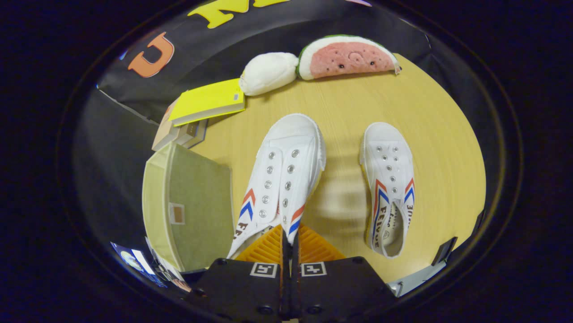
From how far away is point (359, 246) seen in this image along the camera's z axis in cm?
17.5

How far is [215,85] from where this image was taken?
14.81 inches

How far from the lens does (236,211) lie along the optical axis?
283 millimetres

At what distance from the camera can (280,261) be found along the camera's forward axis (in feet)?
0.25

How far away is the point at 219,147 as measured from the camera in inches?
14.53

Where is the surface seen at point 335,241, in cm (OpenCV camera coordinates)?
(7.3, 14.1, 19.4)

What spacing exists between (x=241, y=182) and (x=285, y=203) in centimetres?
20.5

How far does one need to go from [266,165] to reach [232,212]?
0.644 ft

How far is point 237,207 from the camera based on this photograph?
28.6 cm

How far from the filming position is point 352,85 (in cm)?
30.1

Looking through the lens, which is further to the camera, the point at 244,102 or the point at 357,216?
the point at 244,102

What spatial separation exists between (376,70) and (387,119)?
18.2 cm

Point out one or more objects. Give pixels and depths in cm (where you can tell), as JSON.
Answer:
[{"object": "wooden table", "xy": [348, 107], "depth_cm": 28.1}, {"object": "white plush", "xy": [268, 71], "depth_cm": 29.3}, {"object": "yellow book", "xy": [207, 101], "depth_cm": 34.6}, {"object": "white canvas shoe", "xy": [282, 179]}, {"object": "watermelon-slice plush", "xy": [346, 57]}, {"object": "pale green fabric storage box", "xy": [154, 193]}]

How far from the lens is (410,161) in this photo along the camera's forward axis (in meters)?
0.17

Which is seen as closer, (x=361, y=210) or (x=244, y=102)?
(x=361, y=210)

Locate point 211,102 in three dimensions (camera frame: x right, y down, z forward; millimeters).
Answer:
(-234, -212, 344)

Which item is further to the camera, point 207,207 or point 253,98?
point 253,98

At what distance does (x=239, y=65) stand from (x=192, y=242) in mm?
673
